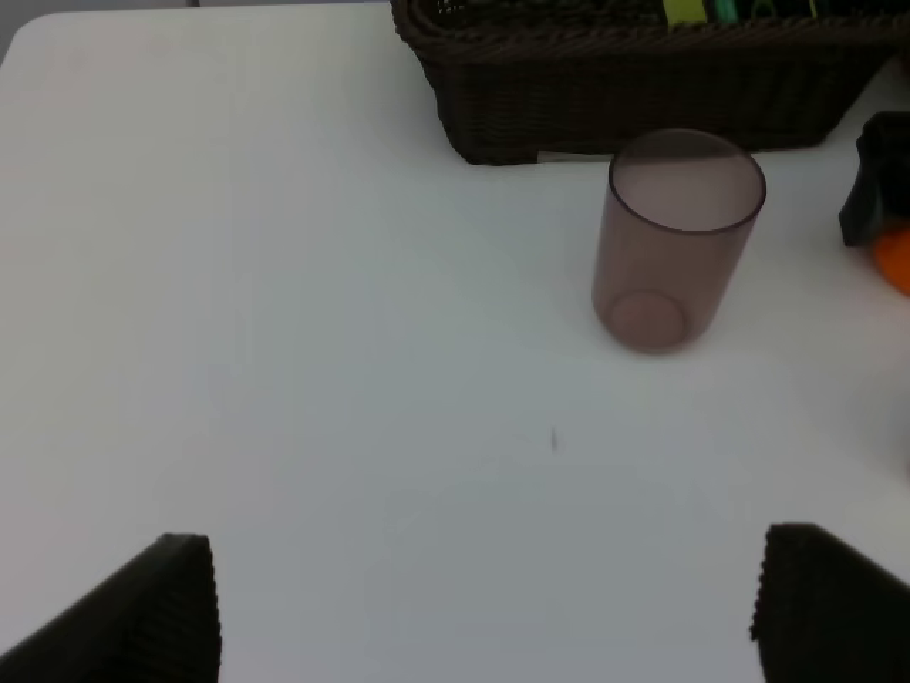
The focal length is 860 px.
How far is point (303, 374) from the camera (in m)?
0.446
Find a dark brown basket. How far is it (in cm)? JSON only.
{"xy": [529, 77], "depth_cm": 47.4}
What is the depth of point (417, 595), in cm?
37.0
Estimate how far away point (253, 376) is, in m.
0.447
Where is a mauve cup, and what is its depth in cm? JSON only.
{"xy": [687, 191], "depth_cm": 41.2}
